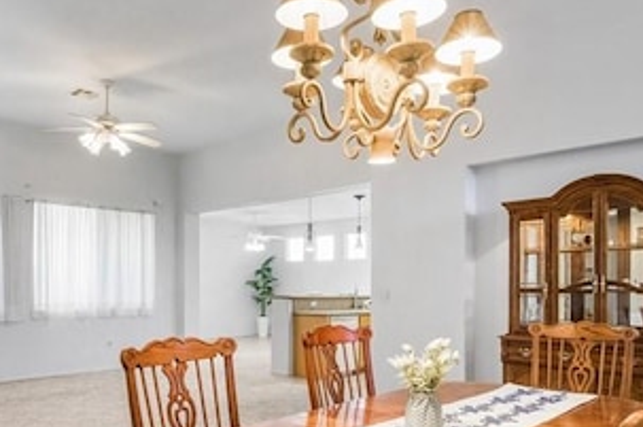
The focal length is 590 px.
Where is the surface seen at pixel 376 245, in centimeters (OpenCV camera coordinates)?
(49, 33, 561)

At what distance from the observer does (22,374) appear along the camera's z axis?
250 inches

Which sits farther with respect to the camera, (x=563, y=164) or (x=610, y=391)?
(x=563, y=164)

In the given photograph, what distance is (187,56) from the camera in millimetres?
4854

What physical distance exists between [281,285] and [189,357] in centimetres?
1112

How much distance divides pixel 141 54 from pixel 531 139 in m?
3.11

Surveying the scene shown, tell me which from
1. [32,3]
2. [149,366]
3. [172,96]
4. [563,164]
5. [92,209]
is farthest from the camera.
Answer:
[92,209]

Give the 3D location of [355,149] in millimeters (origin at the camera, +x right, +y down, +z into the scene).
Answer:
(128, -249, 2527)

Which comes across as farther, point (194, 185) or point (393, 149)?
point (194, 185)

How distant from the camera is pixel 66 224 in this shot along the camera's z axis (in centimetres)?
695

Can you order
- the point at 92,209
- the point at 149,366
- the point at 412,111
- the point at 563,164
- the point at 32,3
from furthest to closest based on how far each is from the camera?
the point at 92,209
the point at 563,164
the point at 32,3
the point at 412,111
the point at 149,366

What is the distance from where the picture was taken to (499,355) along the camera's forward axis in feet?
16.0

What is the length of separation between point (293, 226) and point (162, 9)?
9.01 metres

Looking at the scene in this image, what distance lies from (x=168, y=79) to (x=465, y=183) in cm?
274

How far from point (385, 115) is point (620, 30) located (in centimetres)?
310

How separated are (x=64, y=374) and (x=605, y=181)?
6.01m

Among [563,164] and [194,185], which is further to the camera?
[194,185]

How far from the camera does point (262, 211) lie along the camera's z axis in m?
11.0

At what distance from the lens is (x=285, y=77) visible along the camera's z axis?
5.31m

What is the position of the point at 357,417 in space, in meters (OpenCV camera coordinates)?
(0.12, 0.71, 1.98)

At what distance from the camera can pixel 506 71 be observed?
196 inches

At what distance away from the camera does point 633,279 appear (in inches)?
165

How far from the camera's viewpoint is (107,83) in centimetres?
536
